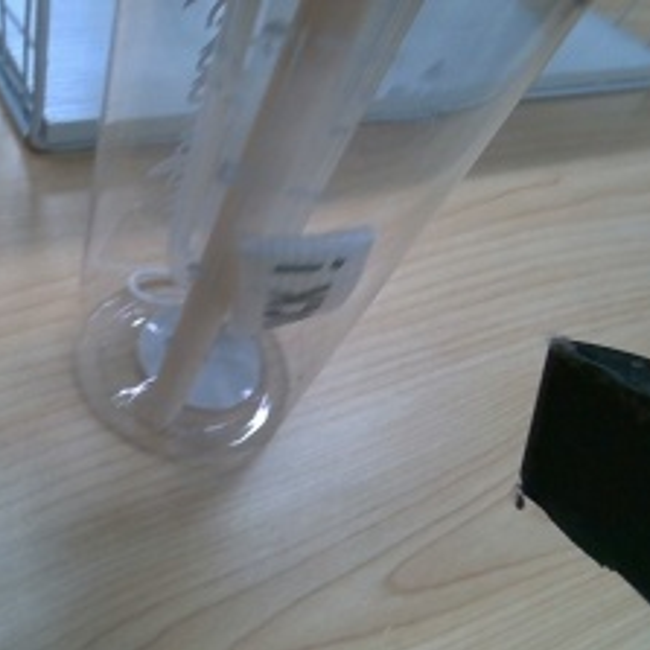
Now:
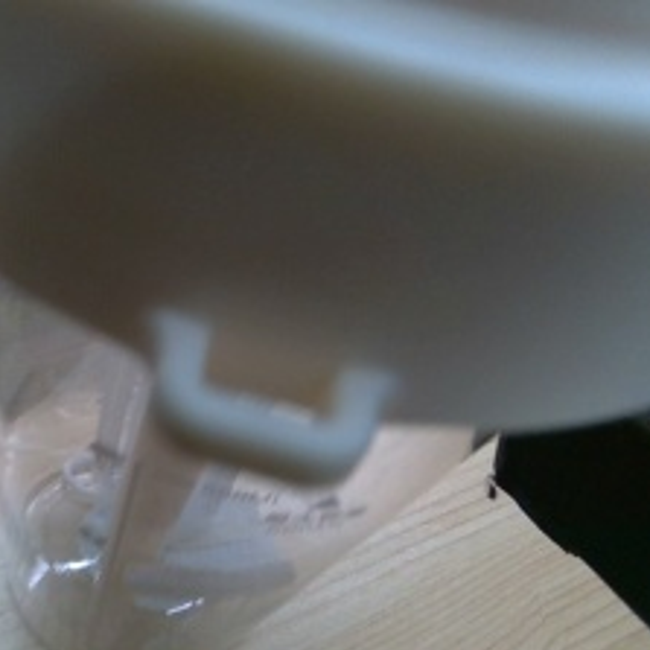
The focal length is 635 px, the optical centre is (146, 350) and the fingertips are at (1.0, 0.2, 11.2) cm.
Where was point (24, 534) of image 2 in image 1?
[86, 355]
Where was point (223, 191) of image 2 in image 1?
out of view
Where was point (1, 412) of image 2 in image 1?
[81, 242]
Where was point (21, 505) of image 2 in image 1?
[85, 318]
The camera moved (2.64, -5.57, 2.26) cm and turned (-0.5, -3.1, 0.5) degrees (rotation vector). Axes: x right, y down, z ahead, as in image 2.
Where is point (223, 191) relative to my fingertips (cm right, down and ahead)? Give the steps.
In image 1: out of view, so can't triangulate
Estimated depth ≈ 7.8 cm
Right of the camera = (x − centre x) × depth / focal length = (223 − 146) × 7.8 / 635 = 0.9 cm
Down from the camera = (y − centre y) × depth / focal length = (191 − 350) × 7.8 / 635 = -2.0 cm
From the fingertips = (right, down, depth) − fingertips = (0.9, -2.0, 7.8) − (1.0, 0.2, 11.2) = (-0.1, -2.2, -3.4) cm
Between the fingers? no
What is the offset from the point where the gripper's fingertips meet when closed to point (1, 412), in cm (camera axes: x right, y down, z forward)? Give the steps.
In image 1: (81, 242)
Lens distortion: small
With the camera's turn undone = (81, 242) rotated by (0.5, 3.1, -0.5) degrees = (115, 237)
Shift in y = 237 − 412 = -175 px
Pixels from centre = 237 − 350 = -113 px
Depth = (focal length × move down − pixels from centre × move ahead) / shift = (635 × (-5.57) − (-113) × 2.26) / (-175) = (-3536.95 − (-255.38)) / (-175) = -3281.57 / (-175) = 18.8 cm
Right of the camera = (x − centre x) × depth / focal length = (1 − 146) × 18.8 / 635 = -4.3 cm
Down from the camera = (y − centre y) × depth / focal length = (412 − 350) × 18.8 / 635 = 1.8 cm
From the fingertips = (right, down, depth) − fingertips = (-4.3, 1.8, 18.8) − (1.0, 0.2, 11.2) = (-5.3, 1.6, 7.6) cm
Between the fingers? no
